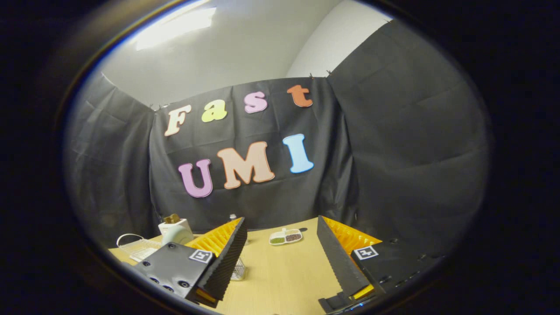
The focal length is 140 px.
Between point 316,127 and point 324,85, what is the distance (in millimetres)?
543

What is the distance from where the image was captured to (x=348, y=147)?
91.7 cm

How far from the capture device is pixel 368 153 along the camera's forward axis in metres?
0.77

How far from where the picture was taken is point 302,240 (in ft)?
1.69

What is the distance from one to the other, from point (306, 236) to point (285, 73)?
10.661ft

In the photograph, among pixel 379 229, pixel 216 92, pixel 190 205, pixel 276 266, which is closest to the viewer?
pixel 276 266

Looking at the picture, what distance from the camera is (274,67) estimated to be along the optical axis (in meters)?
2.24

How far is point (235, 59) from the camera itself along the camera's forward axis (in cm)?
172.0

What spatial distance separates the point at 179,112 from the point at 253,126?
765mm

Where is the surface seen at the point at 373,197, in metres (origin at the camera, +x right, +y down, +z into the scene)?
(0.534, 0.234, 0.708)

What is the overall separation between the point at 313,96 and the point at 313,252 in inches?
47.96

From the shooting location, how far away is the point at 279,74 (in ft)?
8.18

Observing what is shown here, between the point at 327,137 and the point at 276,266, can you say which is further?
the point at 327,137

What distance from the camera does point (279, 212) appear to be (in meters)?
0.85

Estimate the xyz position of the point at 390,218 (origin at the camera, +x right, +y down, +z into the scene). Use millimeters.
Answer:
(580, 346, 560)

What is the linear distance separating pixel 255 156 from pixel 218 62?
7.254ft

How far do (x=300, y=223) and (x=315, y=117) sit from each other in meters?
0.85

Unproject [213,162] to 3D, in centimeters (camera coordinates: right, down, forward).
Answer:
(-48.7, -0.1, 90.9)

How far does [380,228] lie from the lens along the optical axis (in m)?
0.61

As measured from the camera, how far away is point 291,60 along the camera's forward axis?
2114 mm

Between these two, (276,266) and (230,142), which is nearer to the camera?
(276,266)

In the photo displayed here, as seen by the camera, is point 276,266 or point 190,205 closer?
point 276,266

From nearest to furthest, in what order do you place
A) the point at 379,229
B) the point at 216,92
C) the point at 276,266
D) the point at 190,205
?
the point at 276,266 → the point at 379,229 → the point at 190,205 → the point at 216,92
